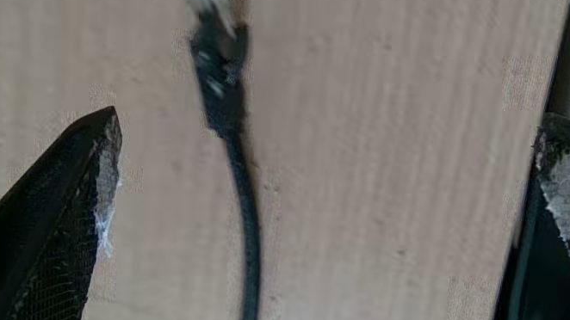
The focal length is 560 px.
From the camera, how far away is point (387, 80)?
162 millimetres

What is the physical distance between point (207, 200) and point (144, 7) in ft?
0.197

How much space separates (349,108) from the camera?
0.540ft

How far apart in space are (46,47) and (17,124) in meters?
0.025

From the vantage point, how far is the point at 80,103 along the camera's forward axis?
16.6 centimetres

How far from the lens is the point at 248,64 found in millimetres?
162

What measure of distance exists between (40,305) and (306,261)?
0.107 meters

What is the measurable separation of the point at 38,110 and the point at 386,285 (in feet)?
0.391

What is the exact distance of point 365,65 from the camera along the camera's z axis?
16.2cm

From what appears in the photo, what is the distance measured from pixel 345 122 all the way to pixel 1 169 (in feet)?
0.348

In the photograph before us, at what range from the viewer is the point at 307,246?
6.87 inches

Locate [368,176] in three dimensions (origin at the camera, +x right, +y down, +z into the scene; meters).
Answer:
(0.025, 0.005, 0.169)

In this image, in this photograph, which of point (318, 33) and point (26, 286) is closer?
point (26, 286)

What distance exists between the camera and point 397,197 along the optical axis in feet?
0.559

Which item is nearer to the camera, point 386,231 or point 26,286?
point 26,286

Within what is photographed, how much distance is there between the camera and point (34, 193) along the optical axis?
0.290ft

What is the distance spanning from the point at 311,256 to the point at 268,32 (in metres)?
0.070

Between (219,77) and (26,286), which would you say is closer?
(26,286)

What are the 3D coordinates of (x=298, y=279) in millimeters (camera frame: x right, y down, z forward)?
(4, 37, 177)

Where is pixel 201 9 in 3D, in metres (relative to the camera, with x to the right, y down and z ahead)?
(-0.023, -0.042, 0.156)

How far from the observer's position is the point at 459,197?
170mm
